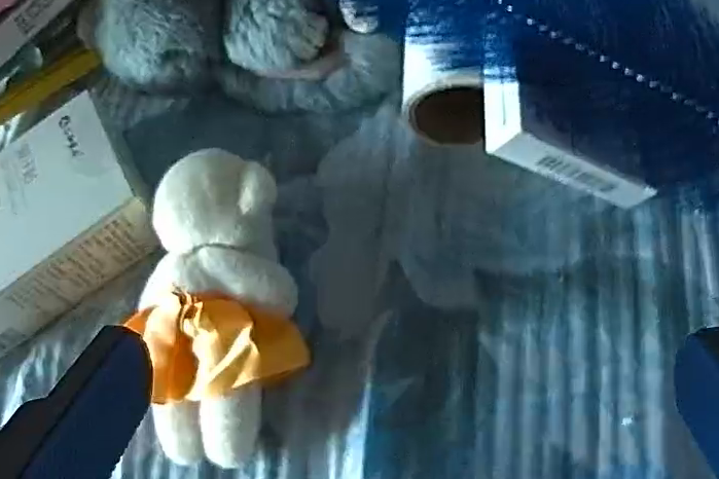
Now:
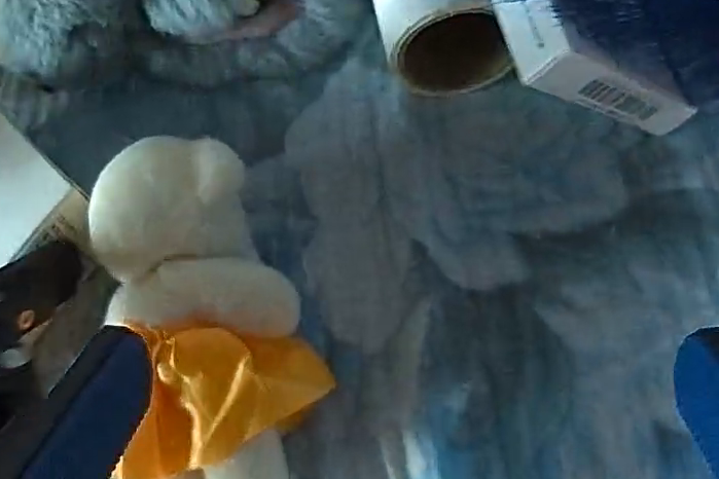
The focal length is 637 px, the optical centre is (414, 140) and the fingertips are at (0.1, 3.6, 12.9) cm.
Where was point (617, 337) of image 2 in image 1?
[539, 371]
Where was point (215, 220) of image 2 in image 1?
[248, 221]
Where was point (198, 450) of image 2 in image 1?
[200, 386]
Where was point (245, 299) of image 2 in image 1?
[258, 285]
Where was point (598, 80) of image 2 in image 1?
[550, 156]
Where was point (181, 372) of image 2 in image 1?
[201, 328]
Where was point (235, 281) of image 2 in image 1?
[253, 270]
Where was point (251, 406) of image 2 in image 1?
[245, 363]
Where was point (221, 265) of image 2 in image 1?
[245, 256]
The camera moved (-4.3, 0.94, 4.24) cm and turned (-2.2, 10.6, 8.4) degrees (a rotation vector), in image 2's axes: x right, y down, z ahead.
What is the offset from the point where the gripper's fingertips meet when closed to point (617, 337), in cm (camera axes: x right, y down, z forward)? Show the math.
Match in image 1: (539, 371)
Lens distortion: significant, but it mostly cancels in the depth
Corrected for the turn = (539, 371) rotated by (2.2, -10.6, -8.4) degrees = (448, 327)
Shift in x = 448 - 617 = -169 px
Pixels from centre = 448 - 414 = 34 px
Depth = (focal length × move right - pixels from centre × move ahead) / shift = (637 × (-4.3) - 34 × 4.24) / (-169) = (-2739.1 - 144.16) / (-169) = -2883.26 / (-169) = 17.1 cm
Right of the camera ≈ 5.8 cm
Down from the camera ≈ 5.7 cm
Offset = (right, down, depth) - fingertips = (5.8, 5.7, 17.1) - (0.1, 3.6, 12.9) = (5.7, 2.1, 4.2) cm
Would closing now pinch that exact spot? no
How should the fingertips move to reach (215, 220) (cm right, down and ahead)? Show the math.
Match in image 1: (248, 221)
Lens distortion: small
Corrected for the turn = (248, 221) rotated by (2.2, -10.6, -8.4) degrees = (129, 235)
Shift in x = 129 - 215 = -86 px
Pixels from centre = 129 - 414 = -285 px
Depth = (focal length × move right - pixels from centre × move ahead) / shift = (637 × (-4.3) - (-285) × 4.24) / (-86) = (-2739.1 - (-1208.4)) / (-86) = -1530.7 / (-86) = 17.8 cm
Right of the camera ≈ -5.8 cm
Down from the camera ≈ 2.3 cm
Offset = (right, down, depth) - fingertips = (-5.8, 2.3, 17.8) - (0.1, 3.6, 12.9) = (-5.9, -1.3, 4.9) cm
Would closing now pinch that exact spot? no
